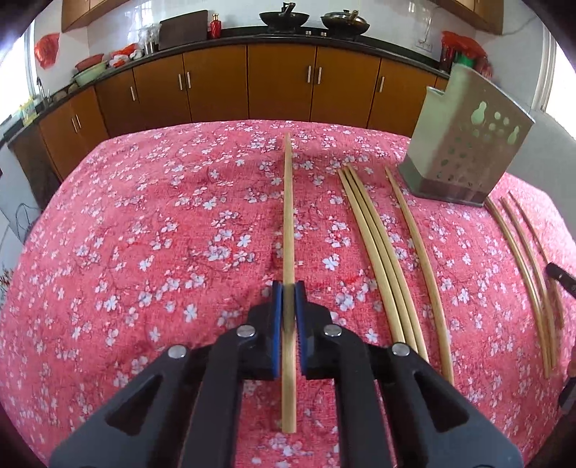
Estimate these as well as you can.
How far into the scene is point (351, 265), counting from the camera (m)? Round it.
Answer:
0.14 m
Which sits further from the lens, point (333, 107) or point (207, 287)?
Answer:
point (333, 107)
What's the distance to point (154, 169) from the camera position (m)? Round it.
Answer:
0.20 m
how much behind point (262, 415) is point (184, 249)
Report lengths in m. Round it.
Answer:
0.06 m
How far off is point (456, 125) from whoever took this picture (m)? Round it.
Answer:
0.13 m
